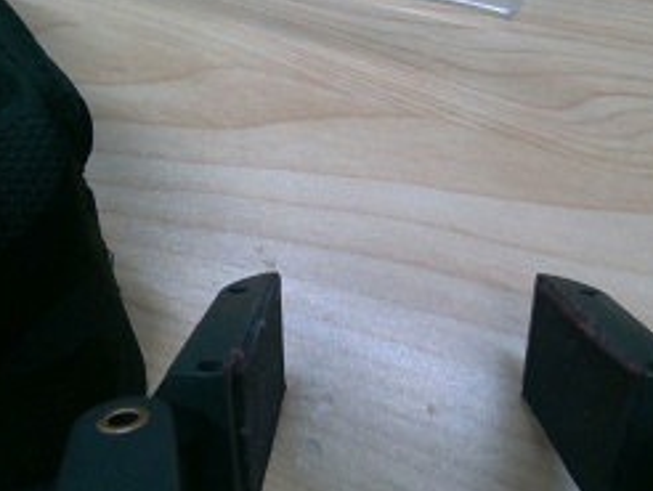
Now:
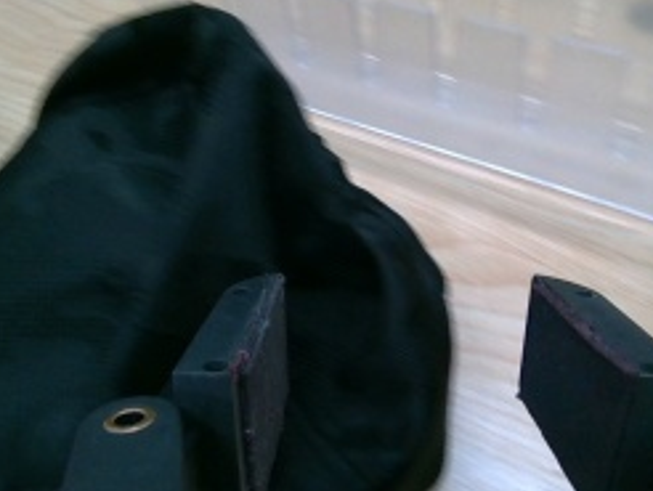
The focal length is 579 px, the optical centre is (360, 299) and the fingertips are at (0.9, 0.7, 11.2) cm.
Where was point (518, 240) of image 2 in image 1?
[297, 57]
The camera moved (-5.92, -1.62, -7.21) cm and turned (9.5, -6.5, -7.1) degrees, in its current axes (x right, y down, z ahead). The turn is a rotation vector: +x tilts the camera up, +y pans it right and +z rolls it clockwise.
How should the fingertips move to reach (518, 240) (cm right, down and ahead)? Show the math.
Match in image 1: (297, 57)
Lens distortion: small
With the camera's turn undone = (297, 57) rotated by (-9.5, 6.5, 7.1) degrees = (387, 162)
Shift in x = 387 − 518 = -131 px
Pixels from centre = 387 − 360 = 27 px
Depth = (focal length × move right − pixels from centre × move ahead) / shift = (579 × (-5.92) − 27 × (-7.21)) / (-131) = (-3427.68 − (-194.67)) / (-131) = -3233.01 / (-131) = 24.7 cm
Right of the camera = (x − centre x) × depth / focal length = (518 − 360) × 24.7 / 579 = 6.7 cm
Down from the camera = (y − centre y) × depth / focal length = (240 − 299) × 24.7 / 579 = -2.5 cm
Offset = (right, down, depth) − fingertips = (6.7, -2.5, 24.7) − (0.9, 0.7, 11.2) = (5.8, -3.2, 13.5) cm
Between the fingers? no
